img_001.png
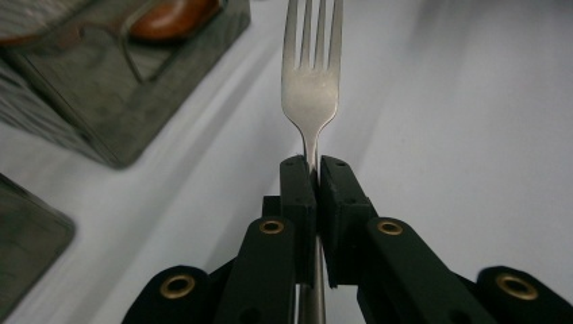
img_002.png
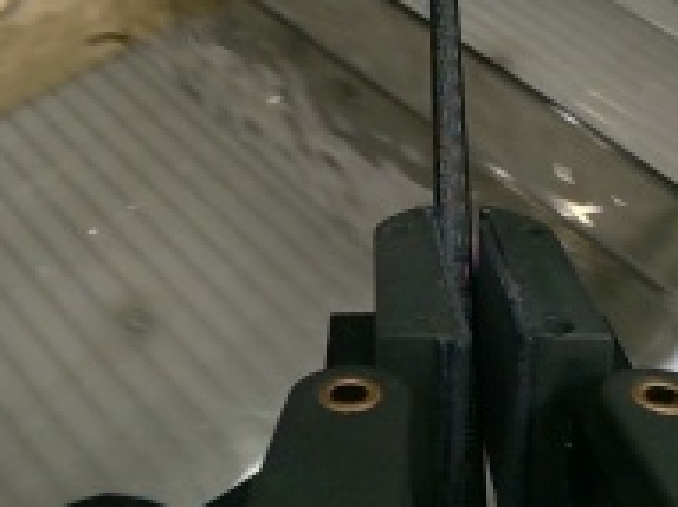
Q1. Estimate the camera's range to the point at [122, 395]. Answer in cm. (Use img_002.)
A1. 24.1 centimeters from the camera.

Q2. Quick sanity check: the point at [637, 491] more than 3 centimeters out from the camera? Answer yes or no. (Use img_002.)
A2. yes

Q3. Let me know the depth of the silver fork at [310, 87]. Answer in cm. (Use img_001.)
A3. About 12.5 centimeters from the camera.

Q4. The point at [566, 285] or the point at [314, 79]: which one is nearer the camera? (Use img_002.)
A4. Closer: the point at [566, 285]

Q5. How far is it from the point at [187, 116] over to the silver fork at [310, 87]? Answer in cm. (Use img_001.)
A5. roughly 8.6 centimeters

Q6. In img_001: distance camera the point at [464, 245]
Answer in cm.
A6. About 13.8 centimeters.

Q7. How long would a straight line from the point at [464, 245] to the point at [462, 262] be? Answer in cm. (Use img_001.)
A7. Estimated: 0.9 centimeters.

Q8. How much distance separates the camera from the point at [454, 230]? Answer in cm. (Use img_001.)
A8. That's 14.2 centimeters.

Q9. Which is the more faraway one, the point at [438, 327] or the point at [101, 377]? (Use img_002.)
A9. The point at [101, 377], it's more distant.

